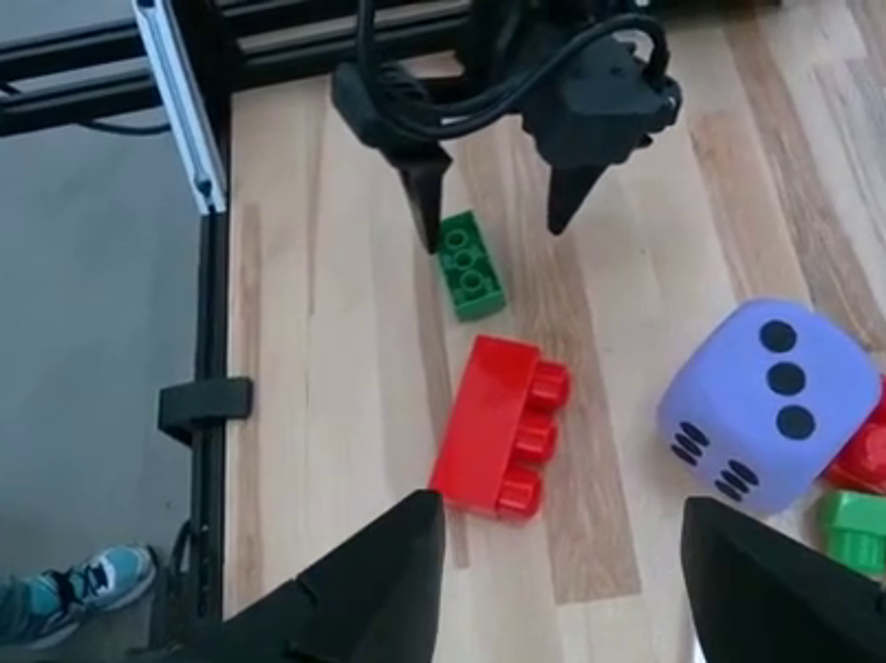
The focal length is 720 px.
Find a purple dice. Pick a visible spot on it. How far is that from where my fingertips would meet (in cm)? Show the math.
Where the fingertips would meet: pixel (565, 522), depth ≈ 10.9 cm
Purple dice: pixel (768, 408), depth ≈ 32.4 cm
Ahead = object depth - fingertip depth = 32.4 - 10.9 = 21.5 cm
Right of the fingertips ≈ 11.3 cm
Down from the fingertips ≈ -1.5 cm
Total distance = sqrt(ahead^2 + right^2 + down^2) = sqrt(21.5^2 + 11.3^2 + (-1.5)^2) = 24.3 cm
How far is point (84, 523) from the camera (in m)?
1.340
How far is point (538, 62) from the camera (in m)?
0.315
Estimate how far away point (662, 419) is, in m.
0.365
